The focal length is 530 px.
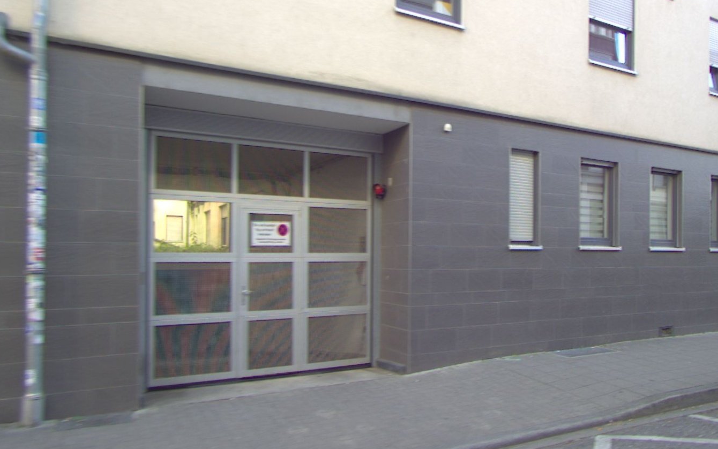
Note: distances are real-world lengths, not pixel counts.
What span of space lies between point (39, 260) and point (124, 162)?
1.14 m

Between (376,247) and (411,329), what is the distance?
52.9 inches

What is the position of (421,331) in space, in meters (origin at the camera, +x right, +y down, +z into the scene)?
(0.82, 1.33, 6.71)

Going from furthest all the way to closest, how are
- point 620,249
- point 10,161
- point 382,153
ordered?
point 620,249 > point 382,153 > point 10,161

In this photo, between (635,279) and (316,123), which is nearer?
(316,123)

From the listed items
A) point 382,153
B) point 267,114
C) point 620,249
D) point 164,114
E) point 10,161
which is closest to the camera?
point 10,161

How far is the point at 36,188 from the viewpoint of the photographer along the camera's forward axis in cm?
502

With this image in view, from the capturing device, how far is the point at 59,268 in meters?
5.12

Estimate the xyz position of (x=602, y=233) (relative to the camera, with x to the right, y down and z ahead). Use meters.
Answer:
(4.04, 0.15, 8.41)

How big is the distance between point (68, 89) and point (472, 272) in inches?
197

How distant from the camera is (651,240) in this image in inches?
354

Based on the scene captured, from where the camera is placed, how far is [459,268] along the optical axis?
7023 millimetres

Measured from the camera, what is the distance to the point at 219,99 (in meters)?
6.31

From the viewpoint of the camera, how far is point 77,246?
516cm

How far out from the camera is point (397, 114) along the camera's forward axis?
6.82 m

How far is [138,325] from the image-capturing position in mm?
6103

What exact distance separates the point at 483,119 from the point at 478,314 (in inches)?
103

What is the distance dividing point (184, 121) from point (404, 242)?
9.73ft

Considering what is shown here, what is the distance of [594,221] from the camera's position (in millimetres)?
8646

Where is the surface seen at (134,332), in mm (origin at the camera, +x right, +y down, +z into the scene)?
(-2436, 1141, 5955)

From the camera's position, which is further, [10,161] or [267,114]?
[267,114]

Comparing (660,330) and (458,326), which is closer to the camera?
(458,326)

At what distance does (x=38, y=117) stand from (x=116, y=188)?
843mm
